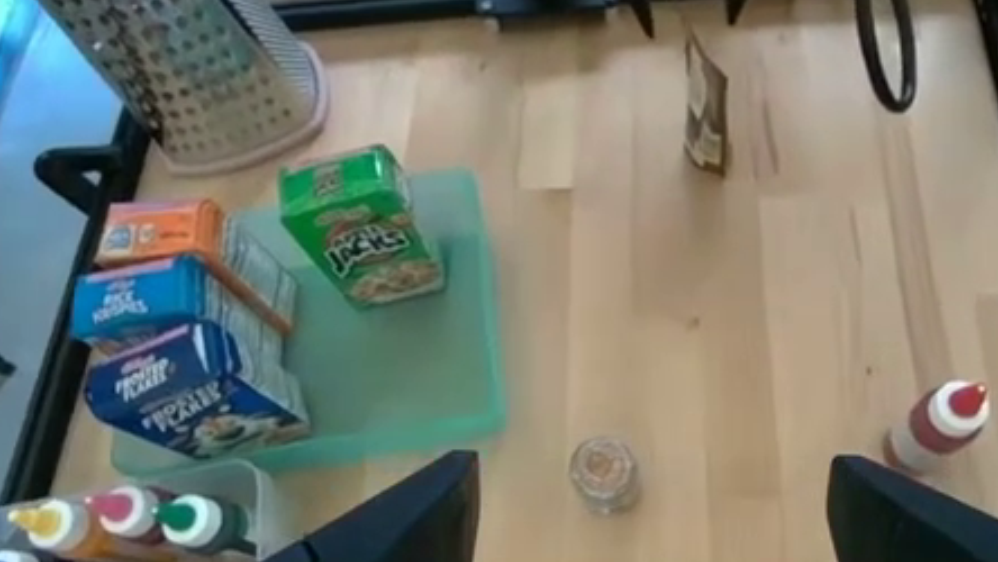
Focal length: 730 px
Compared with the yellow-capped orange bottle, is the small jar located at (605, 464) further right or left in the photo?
right

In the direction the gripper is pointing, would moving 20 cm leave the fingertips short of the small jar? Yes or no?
yes

